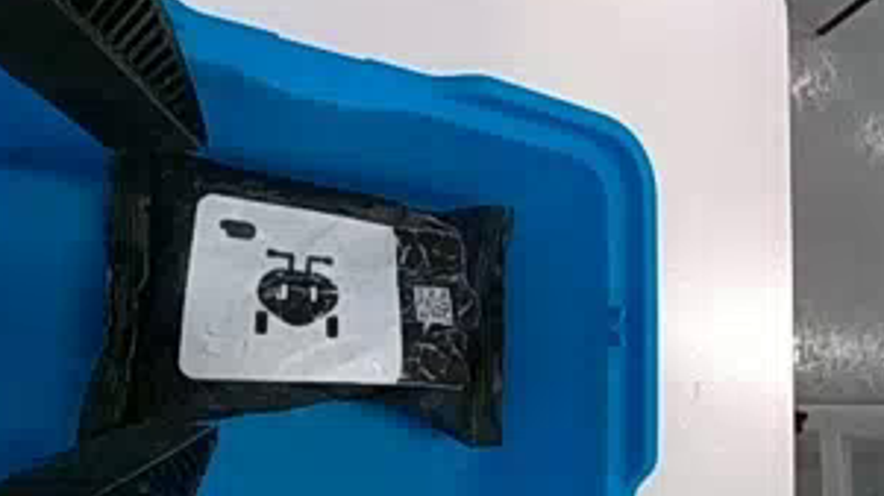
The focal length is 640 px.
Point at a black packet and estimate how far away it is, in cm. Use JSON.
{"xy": [204, 212], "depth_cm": 19.3}
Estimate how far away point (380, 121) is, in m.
0.191
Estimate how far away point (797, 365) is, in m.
1.584
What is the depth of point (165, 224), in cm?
19.4
